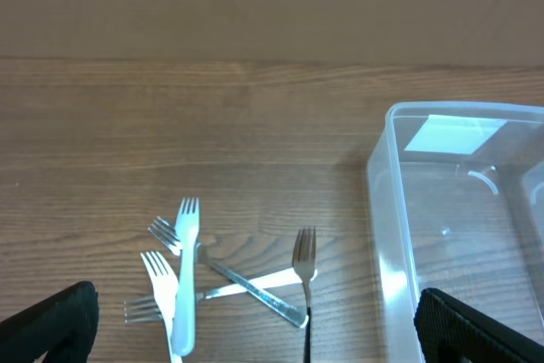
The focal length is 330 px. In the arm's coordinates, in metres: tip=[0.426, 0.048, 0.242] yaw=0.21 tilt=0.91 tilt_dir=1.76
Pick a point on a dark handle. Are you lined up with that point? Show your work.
Dark handle: at (308, 329)
Spot straight below the gripper: (250, 327)
Offset right in the picture ≈ 0.058 m
Offset up in the picture ≈ -0.001 m
Picture right, in the arm's axes = (cos(yaw), sin(yaw)) = (cos(0.21), sin(0.21)) = (0.978, 0.208)
Picture up, in the arm's axes = (-sin(yaw), cos(yaw)) = (-0.208, 0.978)
Move = offset right × picture right + offset up × picture up = 0.058 × (0.978, 0.208) + (-0.001) × (-0.208, 0.978) = (0.057, 0.011) m
New position = tip + move = (0.426, 0.048) + (0.057, 0.011) = (0.483, 0.059) m
Distance to move = √(0.057² + 0.011²) = 0.058 m
Lined up (within 0.02 m)? 0.058 ≥ 0.02, so no
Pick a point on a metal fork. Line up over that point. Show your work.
Metal fork: at (303, 260)
Spot straight below the gripper: (250, 327)
Offset right in the picture ≈ 0.056 m
Offset up in the picture ≈ 0.066 m
Picture right, in the arm's axes = (cos(yaw), sin(yaw)) = (cos(0.21), sin(0.21)) = (0.978, 0.208)
Picture up, in the arm's axes = (-sin(yaw), cos(yaw)) = (-0.208, 0.978)
Move = offset right × picture right + offset up × picture up = 0.056 × (0.978, 0.208) + 0.066 × (-0.208, 0.978) = (0.041, 0.076) m
New position = tip + move = (0.426, 0.048) + (0.041, 0.076) = (0.467, 0.124) m
Distance to move = √(0.041² + 0.076²) = 0.086 m
Already lined up (within 0.02 m)? 0.086 ≥ 0.02, so no
